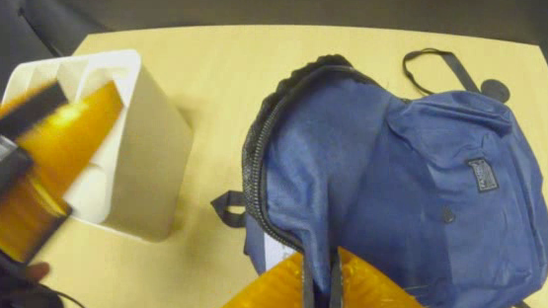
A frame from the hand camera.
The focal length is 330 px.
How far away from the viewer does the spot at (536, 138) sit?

0.410 m

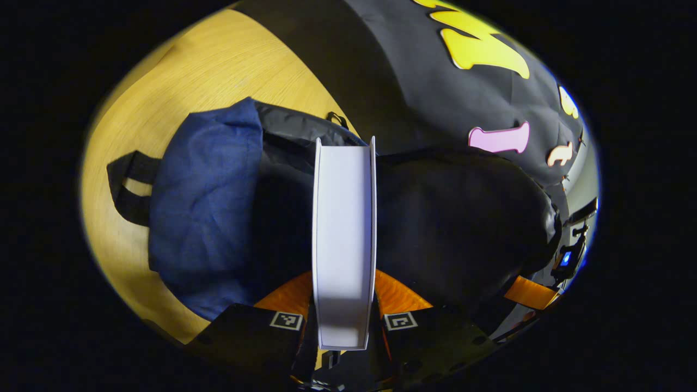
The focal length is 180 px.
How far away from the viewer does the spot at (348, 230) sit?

0.105 m

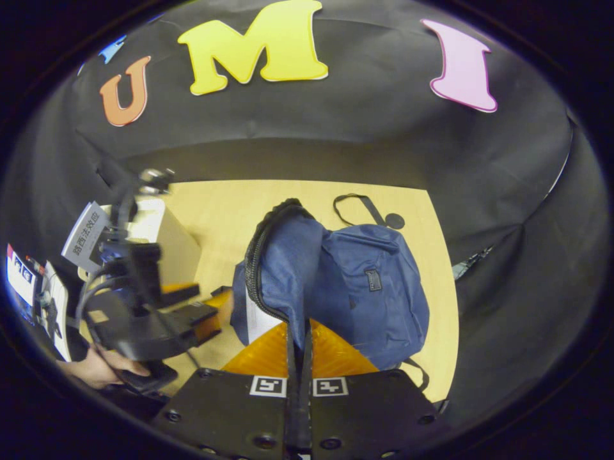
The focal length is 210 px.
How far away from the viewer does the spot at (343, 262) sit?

0.417 m

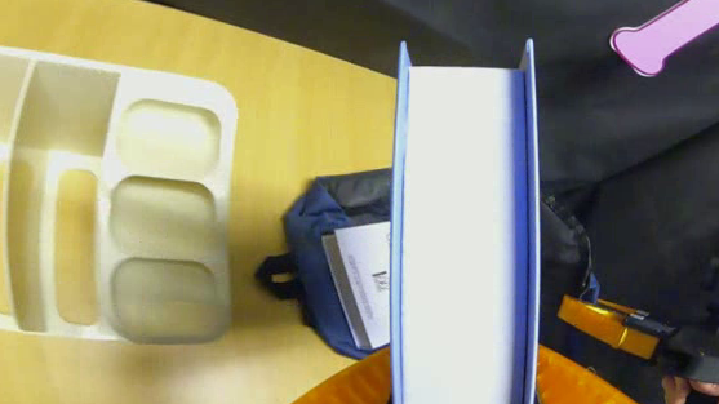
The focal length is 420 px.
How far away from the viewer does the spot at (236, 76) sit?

0.532 m

